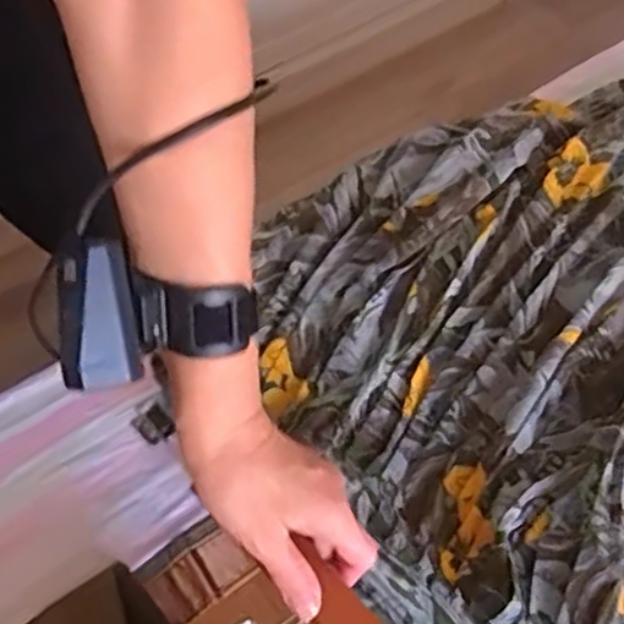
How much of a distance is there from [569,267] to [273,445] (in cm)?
32.8

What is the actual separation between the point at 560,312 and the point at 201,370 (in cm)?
33.3

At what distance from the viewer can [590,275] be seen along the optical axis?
0.651m

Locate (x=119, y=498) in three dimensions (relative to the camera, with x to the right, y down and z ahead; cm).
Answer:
(-13.3, 13.3, 58.1)

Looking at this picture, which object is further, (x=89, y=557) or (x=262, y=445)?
(x=89, y=557)

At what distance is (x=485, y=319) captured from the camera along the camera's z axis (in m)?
0.623

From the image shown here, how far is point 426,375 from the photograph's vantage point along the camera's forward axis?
0.604 meters

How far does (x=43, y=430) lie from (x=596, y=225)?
46.9cm

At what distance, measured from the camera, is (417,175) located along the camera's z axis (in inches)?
26.90

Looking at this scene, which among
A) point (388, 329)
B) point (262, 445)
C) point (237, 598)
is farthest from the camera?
point (388, 329)

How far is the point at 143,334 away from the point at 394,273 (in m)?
0.284

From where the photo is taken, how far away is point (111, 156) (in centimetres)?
38.7

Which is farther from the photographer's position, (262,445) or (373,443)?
(373,443)

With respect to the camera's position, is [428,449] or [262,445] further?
[428,449]

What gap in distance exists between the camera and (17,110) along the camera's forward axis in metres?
0.595

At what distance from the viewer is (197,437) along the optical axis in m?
0.415

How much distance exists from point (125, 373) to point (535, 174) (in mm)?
416

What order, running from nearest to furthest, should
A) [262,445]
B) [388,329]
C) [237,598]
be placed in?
[262,445] < [237,598] < [388,329]

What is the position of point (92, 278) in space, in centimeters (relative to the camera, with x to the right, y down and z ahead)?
(-10.0, -1.5, 38.7)

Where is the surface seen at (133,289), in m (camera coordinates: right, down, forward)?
(-0.084, -0.011, 0.398)

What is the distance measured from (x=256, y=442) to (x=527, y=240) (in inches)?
12.78

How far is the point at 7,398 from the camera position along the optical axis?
638 millimetres

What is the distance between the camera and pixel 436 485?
555 mm
